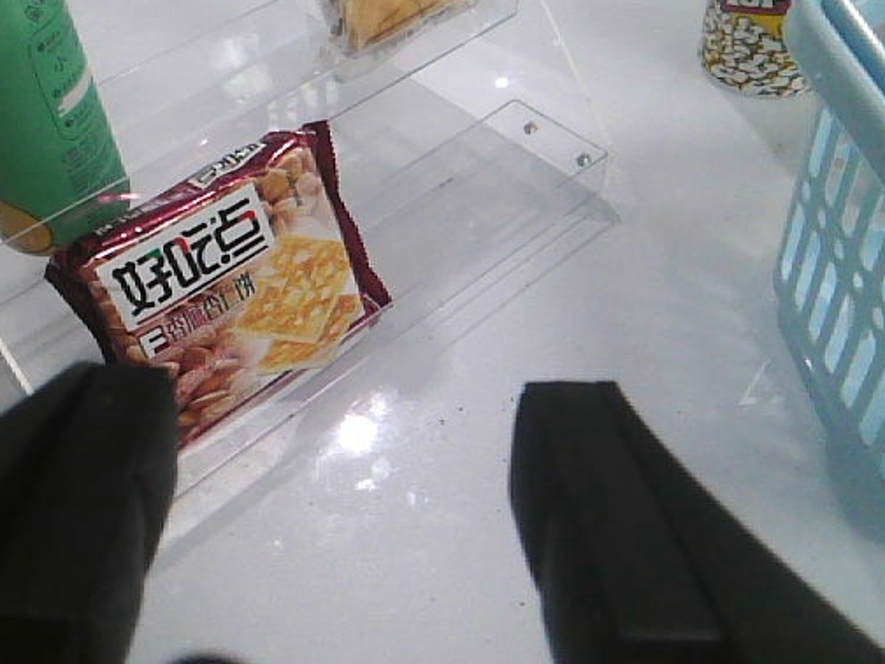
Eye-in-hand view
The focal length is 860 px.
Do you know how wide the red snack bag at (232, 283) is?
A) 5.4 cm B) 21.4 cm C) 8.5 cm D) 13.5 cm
D) 13.5 cm
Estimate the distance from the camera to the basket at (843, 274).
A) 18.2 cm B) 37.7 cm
B) 37.7 cm
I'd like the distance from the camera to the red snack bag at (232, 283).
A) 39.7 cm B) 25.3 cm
A) 39.7 cm
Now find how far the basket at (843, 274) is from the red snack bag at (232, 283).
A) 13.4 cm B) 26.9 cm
B) 26.9 cm
